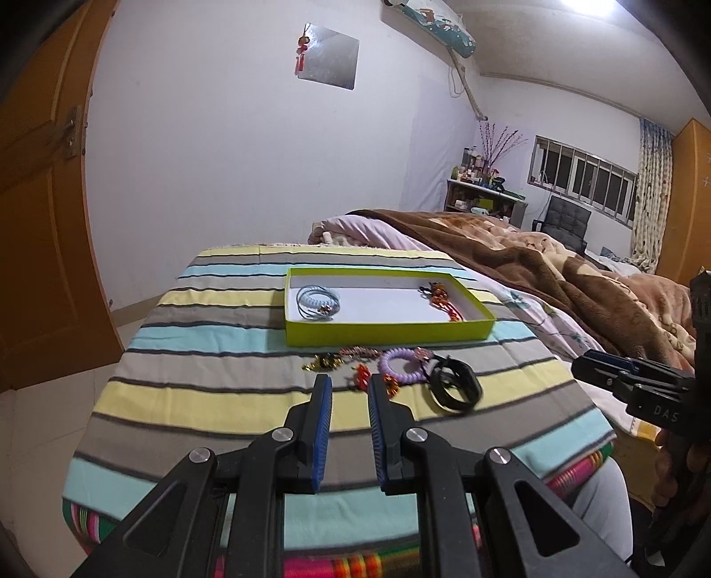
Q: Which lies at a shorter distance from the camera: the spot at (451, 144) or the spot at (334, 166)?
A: spot at (334, 166)
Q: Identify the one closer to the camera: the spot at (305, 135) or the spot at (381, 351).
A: spot at (381, 351)
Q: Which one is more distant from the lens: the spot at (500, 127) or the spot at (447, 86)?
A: spot at (500, 127)
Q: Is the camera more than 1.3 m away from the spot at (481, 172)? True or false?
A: True
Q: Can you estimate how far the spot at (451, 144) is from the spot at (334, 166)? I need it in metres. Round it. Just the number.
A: 1.4
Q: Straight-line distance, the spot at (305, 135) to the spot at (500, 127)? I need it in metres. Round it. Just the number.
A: 2.2
